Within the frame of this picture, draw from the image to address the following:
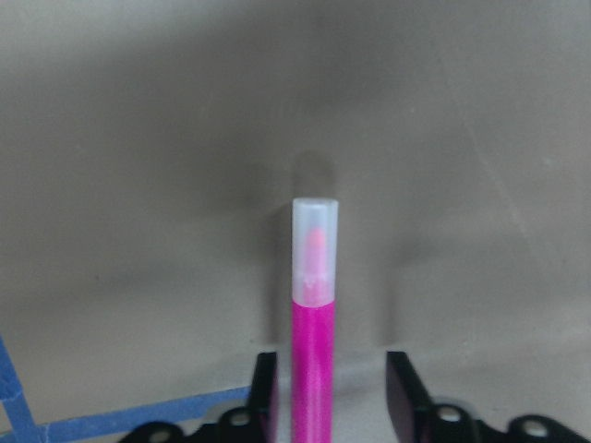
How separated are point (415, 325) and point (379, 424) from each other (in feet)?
0.15

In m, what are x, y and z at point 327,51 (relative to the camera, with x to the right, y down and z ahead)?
(0.010, -0.058, 0.143)

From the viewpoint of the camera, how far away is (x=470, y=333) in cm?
16.5

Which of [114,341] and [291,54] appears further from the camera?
[114,341]

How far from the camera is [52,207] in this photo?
15.6 centimetres

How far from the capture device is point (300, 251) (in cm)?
15.0

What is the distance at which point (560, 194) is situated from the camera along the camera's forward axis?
15.3cm

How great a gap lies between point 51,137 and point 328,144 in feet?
0.32

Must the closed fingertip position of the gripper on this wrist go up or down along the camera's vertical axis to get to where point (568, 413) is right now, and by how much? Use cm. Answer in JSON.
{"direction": "down", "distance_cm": 1.9}

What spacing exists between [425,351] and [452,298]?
2.4 cm

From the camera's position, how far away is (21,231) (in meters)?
0.16

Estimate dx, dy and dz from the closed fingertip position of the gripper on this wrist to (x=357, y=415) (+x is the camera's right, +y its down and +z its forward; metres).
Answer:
(0.012, 0.021, 0.013)

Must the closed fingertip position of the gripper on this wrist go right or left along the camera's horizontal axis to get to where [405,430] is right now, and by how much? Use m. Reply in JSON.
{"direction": "right", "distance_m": 0.020}

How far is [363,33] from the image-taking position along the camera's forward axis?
0.466 ft

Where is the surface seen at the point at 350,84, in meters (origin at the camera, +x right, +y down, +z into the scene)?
(0.018, -0.047, 0.146)

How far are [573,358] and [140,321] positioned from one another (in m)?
0.17

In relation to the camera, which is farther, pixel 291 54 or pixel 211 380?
pixel 211 380

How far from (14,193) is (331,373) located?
134 mm

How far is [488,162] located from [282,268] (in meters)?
0.08

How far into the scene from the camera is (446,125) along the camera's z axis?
0.15 meters

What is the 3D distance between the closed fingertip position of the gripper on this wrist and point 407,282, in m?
0.04

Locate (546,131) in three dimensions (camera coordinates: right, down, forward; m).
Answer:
(0.086, -0.032, 0.148)

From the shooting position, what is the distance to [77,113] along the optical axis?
14.9cm

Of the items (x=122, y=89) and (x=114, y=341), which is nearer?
(x=122, y=89)

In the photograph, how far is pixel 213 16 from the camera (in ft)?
0.46
